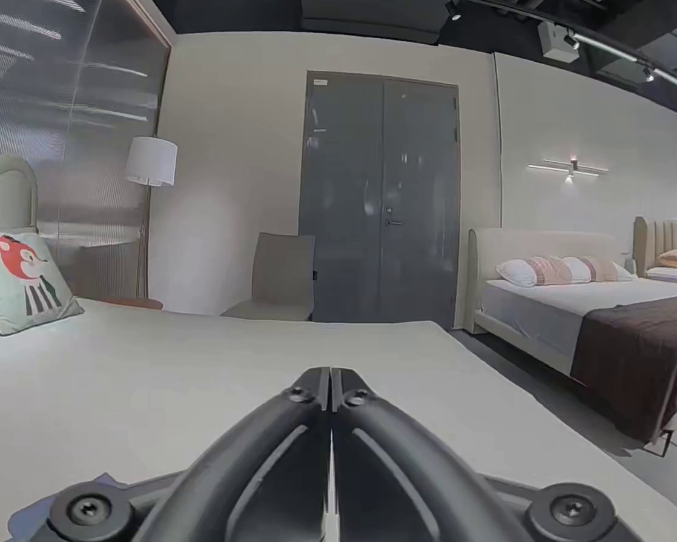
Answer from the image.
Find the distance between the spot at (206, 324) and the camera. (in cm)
Its depth is about 123.8cm.

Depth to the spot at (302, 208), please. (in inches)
It's roughly 113.2in from the lens.

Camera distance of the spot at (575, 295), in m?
About 1.920m.

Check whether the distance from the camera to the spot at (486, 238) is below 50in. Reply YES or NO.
NO

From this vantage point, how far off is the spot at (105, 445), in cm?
The spot at (105, 445) sits about 45.0cm away.

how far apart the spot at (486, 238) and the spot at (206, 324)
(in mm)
It comes to 2460mm.

